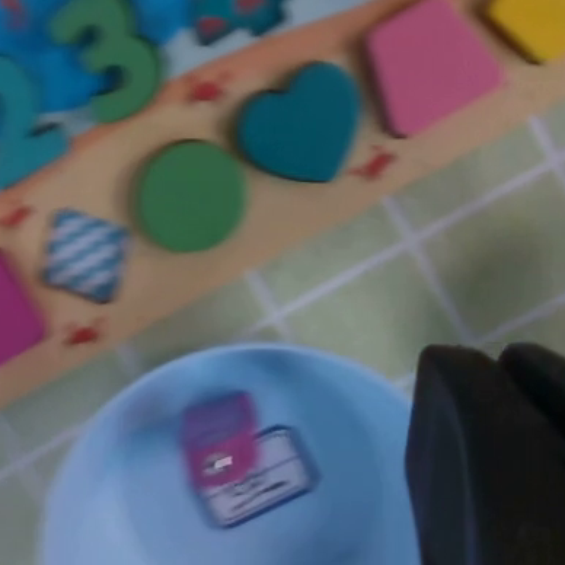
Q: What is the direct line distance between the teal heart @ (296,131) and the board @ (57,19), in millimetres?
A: Roughly 80 mm
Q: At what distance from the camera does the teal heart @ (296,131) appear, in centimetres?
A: Roughly 26.5 cm
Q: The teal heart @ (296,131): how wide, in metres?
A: Roughly 0.033 m
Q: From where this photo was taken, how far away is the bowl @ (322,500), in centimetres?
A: Roughly 28.3 cm
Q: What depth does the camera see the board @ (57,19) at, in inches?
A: Roughly 10.6 in
